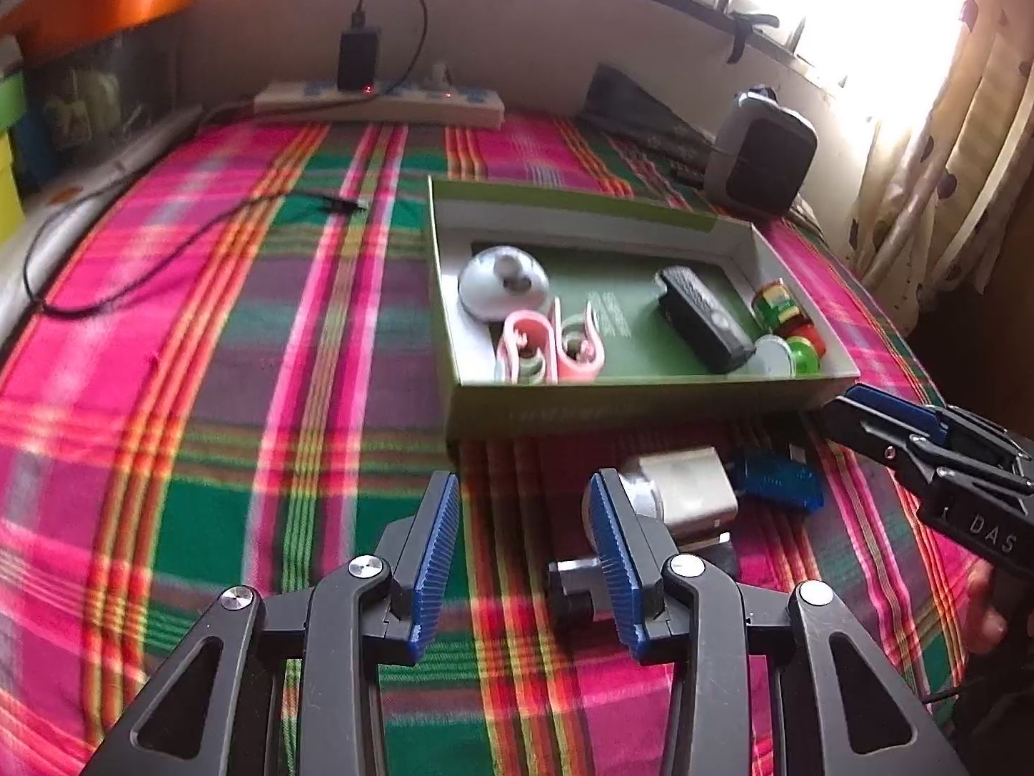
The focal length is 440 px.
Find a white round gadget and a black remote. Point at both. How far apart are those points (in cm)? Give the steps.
White round gadget: pixel (504, 281), depth: about 20.2 cm
Black remote: pixel (698, 316), depth: about 22.0 cm
Difference in the image plane: about 10.3 cm
Depth difference = 22.0 - 20.2 = 1.8 cm
Straight-line distance = sqrt(difference in the image plane^2 + depth difference^2) = sqrt(10.3^2 + 1.8^2) = 10.5 cm
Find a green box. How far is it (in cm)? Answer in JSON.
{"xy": [468, 216], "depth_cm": 24.9}
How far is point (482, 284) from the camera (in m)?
0.204
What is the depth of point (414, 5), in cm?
36.4
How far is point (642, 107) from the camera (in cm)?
46.7
